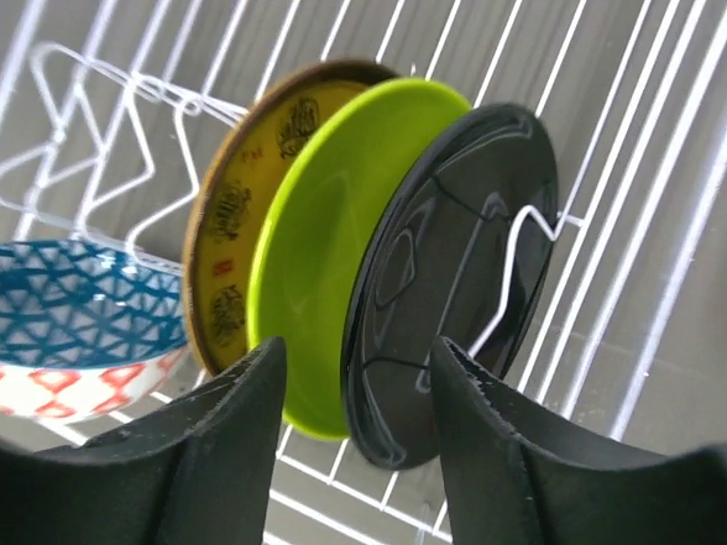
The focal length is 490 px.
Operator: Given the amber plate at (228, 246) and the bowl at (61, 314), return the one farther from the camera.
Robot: the bowl
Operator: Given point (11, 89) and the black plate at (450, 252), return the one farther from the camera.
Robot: point (11, 89)
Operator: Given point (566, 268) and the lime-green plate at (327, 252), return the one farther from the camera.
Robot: point (566, 268)
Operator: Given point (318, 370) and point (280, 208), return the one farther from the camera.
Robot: point (318, 370)
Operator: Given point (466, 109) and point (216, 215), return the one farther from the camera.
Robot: point (466, 109)
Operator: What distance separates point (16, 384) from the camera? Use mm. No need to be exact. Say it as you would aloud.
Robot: one hundred seventy-six millimetres
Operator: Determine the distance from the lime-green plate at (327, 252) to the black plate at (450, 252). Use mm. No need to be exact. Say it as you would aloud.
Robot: forty-six millimetres
